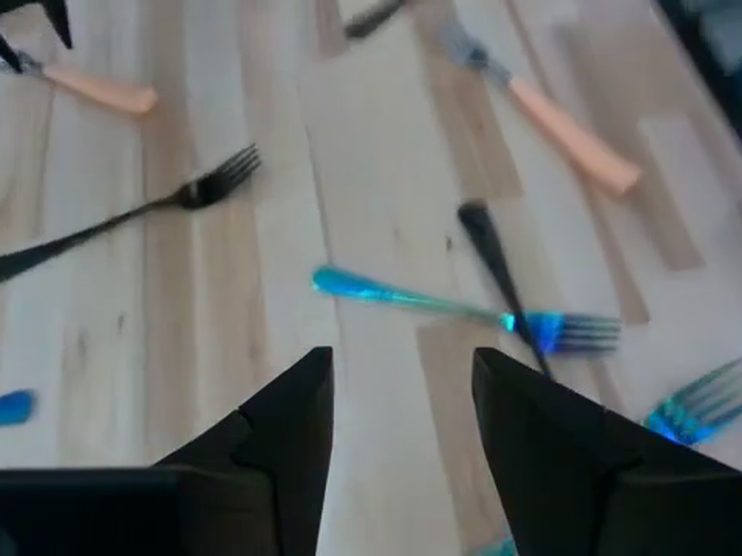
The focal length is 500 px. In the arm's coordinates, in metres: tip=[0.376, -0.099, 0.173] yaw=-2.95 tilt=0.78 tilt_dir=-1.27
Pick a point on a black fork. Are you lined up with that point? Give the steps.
Black fork: pixel (113, 224)
Spot straight below the gripper: (411, 453)
Error right in the picture ≈ -0.200 m
Error up in the picture ≈ 0.152 m
Picture right, in the arm's axes = (cos(yaw), sin(yaw)) = (cos(-2.95), sin(-2.95)) = (-0.982, -0.190)
Picture up, in the arm's axes = (-sin(yaw), cos(yaw)) = (0.190, -0.982)
Move = error right · picture right + error up · picture up = -0.200 · (-0.982, -0.190) + 0.152 · (0.190, -0.982) = (0.225, -0.111) m
Goal = tip + move = (0.376, -0.099) + (0.225, -0.111) = (0.601, -0.210) m
Distance to move = √(0.225² + (-0.111)²) = 0.251 m
Lined up (within 0.02 m)? 0.251 ≥ 0.02, so no
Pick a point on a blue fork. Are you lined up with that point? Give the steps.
Blue fork: pixel (461, 311)
Spot straight below the gripper: (411, 453)
Error right in the picture ≈ 0.033 m
Error up in the picture ≈ 0.080 m
Picture right, in the arm's axes = (cos(yaw), sin(yaw)) = (cos(-2.95), sin(-2.95)) = (-0.982, -0.190)
Picture up, in the arm's axes = (-sin(yaw), cos(yaw)) = (0.190, -0.982)
Move = error right · picture right + error up · picture up = 0.033 · (-0.982, -0.190) + 0.080 · (0.190, -0.982) = (-0.017, -0.085) m
Goal = tip + move = (0.376, -0.099) + (-0.017, -0.085) = (0.359, -0.184) m
Distance to move = √((-0.017)² + (-0.085)²) = 0.087 m
Lined up (within 0.02 m)? 0.087 ≥ 0.02, so no
